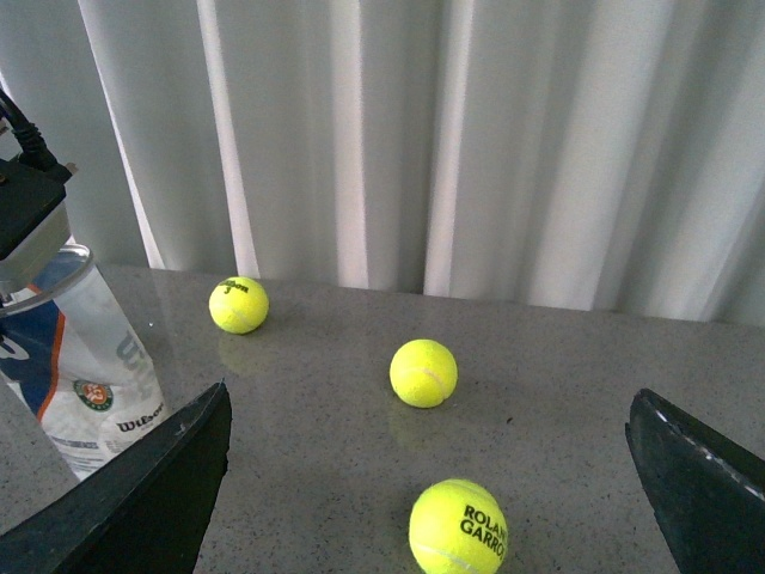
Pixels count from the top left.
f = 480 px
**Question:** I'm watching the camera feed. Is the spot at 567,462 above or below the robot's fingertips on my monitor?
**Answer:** Below.

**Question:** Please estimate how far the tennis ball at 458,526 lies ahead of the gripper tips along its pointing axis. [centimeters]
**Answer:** 11.0 cm.

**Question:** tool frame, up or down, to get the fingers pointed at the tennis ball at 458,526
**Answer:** Down.

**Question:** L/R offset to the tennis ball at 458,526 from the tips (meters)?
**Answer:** Right: 0.039 m.

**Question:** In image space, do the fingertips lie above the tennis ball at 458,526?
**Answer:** Yes.

